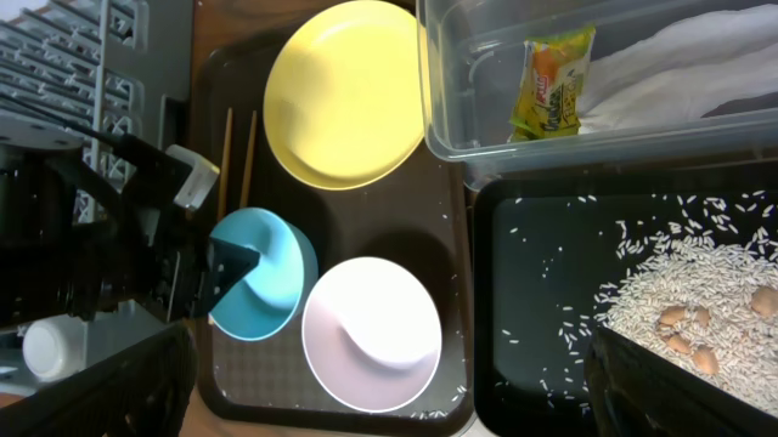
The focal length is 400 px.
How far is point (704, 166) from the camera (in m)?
0.28
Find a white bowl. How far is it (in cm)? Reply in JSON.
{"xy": [371, 321], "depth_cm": 35.4}
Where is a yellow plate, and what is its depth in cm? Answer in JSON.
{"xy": [344, 131], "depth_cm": 38.6}
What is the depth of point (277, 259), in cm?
39.7
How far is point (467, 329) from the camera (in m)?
0.33
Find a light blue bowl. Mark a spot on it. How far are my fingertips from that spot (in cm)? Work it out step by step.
Where the fingertips would meet: pixel (384, 361), depth ≈ 9.5 cm
Light blue bowl: pixel (263, 302), depth ≈ 40.0 cm
Forward = object depth - fingertip depth = 40.0 - 9.5 = 30.5 cm
Right of the fingertips ≈ -12.4 cm
Down from the fingertips ≈ 5.3 cm
Distance = √(forward² + right² + down²) = √(30.5² + (-12.4)² + 5.3²) = 33.3 cm
